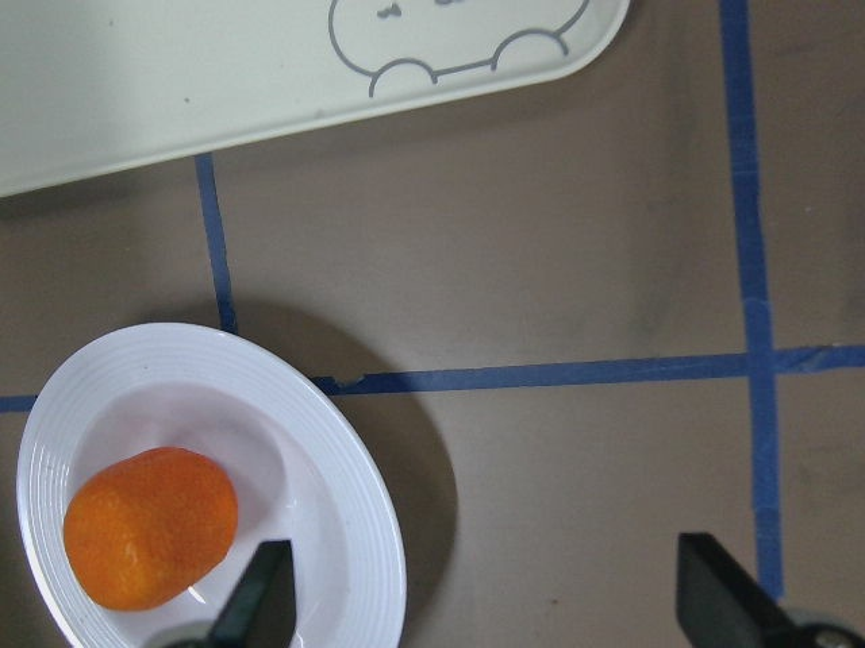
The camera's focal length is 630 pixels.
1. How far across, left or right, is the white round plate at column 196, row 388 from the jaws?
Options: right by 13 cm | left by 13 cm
left by 13 cm
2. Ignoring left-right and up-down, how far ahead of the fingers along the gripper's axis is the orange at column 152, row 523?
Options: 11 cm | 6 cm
11 cm
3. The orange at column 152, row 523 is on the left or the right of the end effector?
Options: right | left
left
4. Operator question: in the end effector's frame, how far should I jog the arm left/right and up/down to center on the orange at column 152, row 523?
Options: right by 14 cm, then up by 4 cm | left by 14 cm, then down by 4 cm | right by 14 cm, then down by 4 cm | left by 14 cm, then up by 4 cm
left by 14 cm, then down by 4 cm
